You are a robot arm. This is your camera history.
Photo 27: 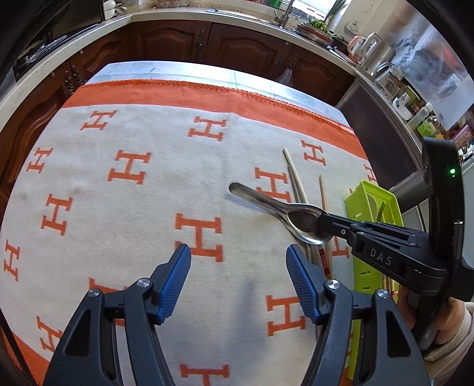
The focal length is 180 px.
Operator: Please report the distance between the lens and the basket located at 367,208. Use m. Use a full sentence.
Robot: The camera is separated from the basket located at 367,208 by 0.196 metres.
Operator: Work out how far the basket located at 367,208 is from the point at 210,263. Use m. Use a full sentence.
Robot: The straight-line distance between the basket located at 367,208 and the point at 210,263 is 0.206 metres.
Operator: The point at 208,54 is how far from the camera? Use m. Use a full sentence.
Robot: The point at 208,54 has a depth from the camera of 0.593 metres.
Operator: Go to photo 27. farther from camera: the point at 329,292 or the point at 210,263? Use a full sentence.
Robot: Of the point at 329,292 and the point at 210,263, the camera is farther from the point at 210,263.
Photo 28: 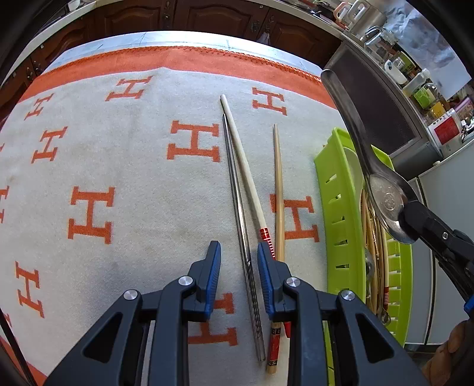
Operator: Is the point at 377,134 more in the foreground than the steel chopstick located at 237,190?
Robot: No.
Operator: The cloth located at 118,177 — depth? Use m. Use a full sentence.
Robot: Relative to the camera, the cloth located at 118,177 sits at a depth of 0.124 metres.
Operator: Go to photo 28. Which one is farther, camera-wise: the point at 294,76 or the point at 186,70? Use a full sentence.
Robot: Of the point at 294,76 and the point at 186,70, the one with the larger depth is the point at 294,76.
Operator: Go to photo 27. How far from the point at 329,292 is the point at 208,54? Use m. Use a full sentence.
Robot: The direct distance between the point at 208,54 and the point at 329,292 works out to 0.869 metres.
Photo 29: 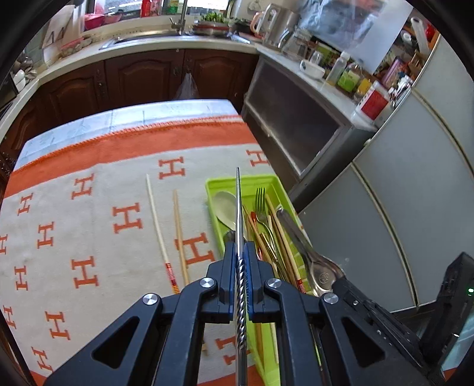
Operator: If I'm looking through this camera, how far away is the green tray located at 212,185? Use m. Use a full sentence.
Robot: The camera's distance to the green tray located at 212,185 comes out to 0.257 metres.
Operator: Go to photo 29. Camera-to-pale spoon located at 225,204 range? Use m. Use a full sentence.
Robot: The distance between the lens and the pale spoon located at 225,204 is 0.263 metres.
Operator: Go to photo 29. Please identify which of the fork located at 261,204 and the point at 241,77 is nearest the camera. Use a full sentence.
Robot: Comparing the fork located at 261,204 with the point at 241,77, the nearer to the camera is the fork located at 261,204.
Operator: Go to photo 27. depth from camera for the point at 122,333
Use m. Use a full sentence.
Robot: The point at 122,333 has a depth from the camera of 0.108 metres.
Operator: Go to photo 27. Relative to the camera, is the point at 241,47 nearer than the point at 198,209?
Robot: No.
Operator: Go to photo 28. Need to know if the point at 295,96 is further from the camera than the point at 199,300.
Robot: Yes.
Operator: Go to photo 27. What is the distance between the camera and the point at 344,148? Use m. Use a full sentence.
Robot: The distance from the camera to the point at 344,148 is 0.322 metres.
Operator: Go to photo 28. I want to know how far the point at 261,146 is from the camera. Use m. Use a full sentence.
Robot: From where the picture was taken, the point at 261,146 is about 0.171 metres away.
